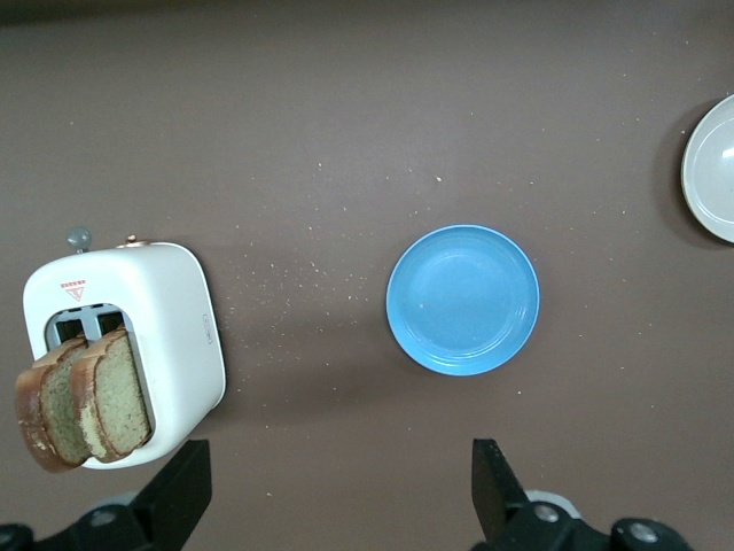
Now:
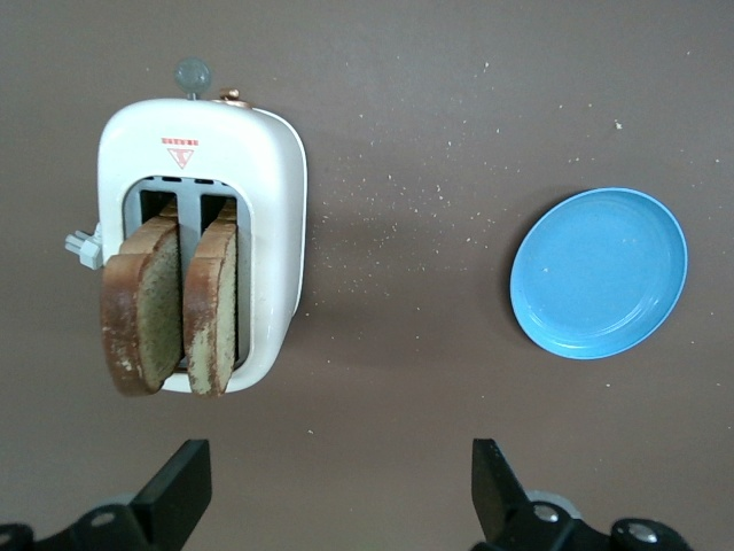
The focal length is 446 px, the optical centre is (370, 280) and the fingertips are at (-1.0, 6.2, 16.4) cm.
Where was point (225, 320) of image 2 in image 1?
[120, 400]
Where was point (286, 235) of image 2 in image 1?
[167, 329]
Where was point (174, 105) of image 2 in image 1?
[67, 260]
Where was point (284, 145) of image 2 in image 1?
[158, 265]
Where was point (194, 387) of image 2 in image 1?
[93, 452]
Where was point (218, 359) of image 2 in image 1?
[108, 428]
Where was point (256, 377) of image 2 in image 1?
[166, 443]
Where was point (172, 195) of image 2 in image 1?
[78, 321]
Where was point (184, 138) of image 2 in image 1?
[75, 280]
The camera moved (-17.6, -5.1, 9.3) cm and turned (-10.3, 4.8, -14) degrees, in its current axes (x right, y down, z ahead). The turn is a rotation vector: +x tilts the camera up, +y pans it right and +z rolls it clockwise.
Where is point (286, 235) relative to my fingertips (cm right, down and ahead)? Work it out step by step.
Match in image 1: (167, 329)
Lens distortion: small
Corrected for the turn = (167, 329) rotated by (10.3, -4.8, 14) degrees = (123, 192)
Parallax in x = 123 - 286 = -163 px
Pixels from centre = 123 - 370 = -247 px
Depth = (focal length · move right - pixels from centre · move ahead) / parallax = (446 · (-17.6) - (-247) · 9.3) / (-163) = (-7849.6 - (-2297.1)) / (-163) = -5552.5 / (-163) = 34.1 cm
Right of the camera = (x - centre x) · depth / focal length = (286 - 370) · 34.1 / 446 = -6.4 cm
Down from the camera = (y - centre y) · depth / focal length = (235 - 280) · 34.1 / 446 = -3.4 cm
From the fingertips = (right, down, depth) - fingertips = (-6.4, -3.4, 34.1) - (-1.0, 6.2, 16.4) = (-5.4, -9.6, 17.7) cm
Between the fingers? no
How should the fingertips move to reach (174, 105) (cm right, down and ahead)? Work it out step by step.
Match in image 1: (67, 260)
Lens distortion: small
Corrected for the turn = (67, 260) rotated by (10.3, -4.8, 14) degrees = (21, 88)
Parallax in x = 21 - 174 = -153 px
Pixels from centre = 21 - 370 = -349 px
Depth = (focal length · move right - pixels from centre · move ahead) / parallax = (446 · (-17.6) - (-349) · 9.3) / (-153) = (-7849.6 - (-3245.7)) / (-153) = -4603.9 / (-153) = 30.1 cm
Right of the camera ≈ -13.4 cm
Down from the camera ≈ -12.0 cm
From the fingertips = (right, down, depth) - fingertips = (-13.4, -12.0, 30.1) - (-1.0, 6.2, 16.4) = (-12.4, -18.2, 13.7) cm
Between the fingers? no
